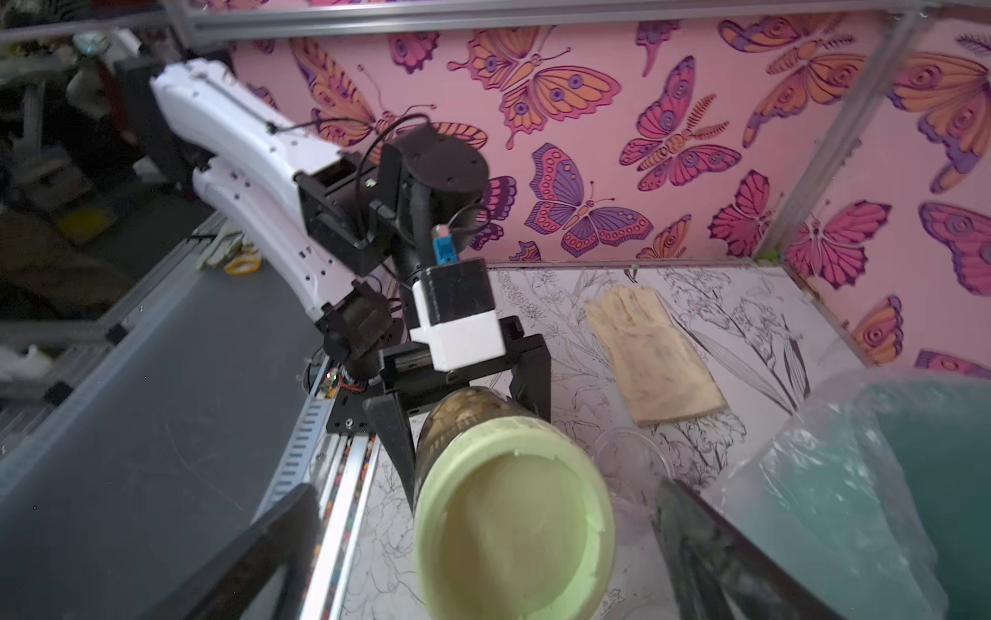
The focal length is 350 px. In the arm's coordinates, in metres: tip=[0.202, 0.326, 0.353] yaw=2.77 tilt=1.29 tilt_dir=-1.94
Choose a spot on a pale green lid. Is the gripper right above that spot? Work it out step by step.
Pale green lid: pixel (514, 526)
Going straight down, the gripper lands at: (492, 574)
Error right in the image ≈ 0.009 m
Error up in the image ≈ 0.014 m
Image right, in the arm's axes = (cos(yaw), sin(yaw)) = (cos(2.77), sin(2.77)) = (-0.932, 0.363)
Image up, in the arm's axes = (-sin(yaw), cos(yaw)) = (-0.363, -0.932)
Move = error right · image right + error up · image up = 0.009 · (-0.932, 0.363) + 0.014 · (-0.363, -0.932) = (-0.013, -0.010) m
Target = tip + move = (0.202, 0.326) + (-0.013, -0.010) = (0.189, 0.316) m
Distance to move = √((-0.013)² + (-0.010)²) = 0.016 m
Lined up (within 0.02 m)? 0.016 < 0.02, so yes
